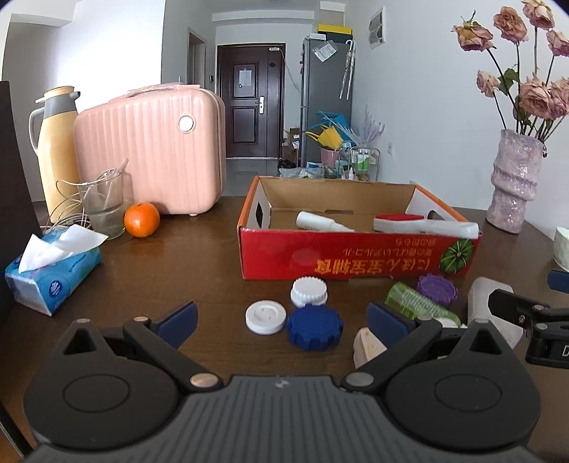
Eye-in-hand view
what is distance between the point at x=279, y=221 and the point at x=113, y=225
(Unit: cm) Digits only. 29.7
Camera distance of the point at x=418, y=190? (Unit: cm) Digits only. 47.8
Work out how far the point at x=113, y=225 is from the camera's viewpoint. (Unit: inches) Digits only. 15.6
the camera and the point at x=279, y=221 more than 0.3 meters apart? yes
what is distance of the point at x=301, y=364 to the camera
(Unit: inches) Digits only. 8.4
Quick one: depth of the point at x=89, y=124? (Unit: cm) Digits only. 36.6
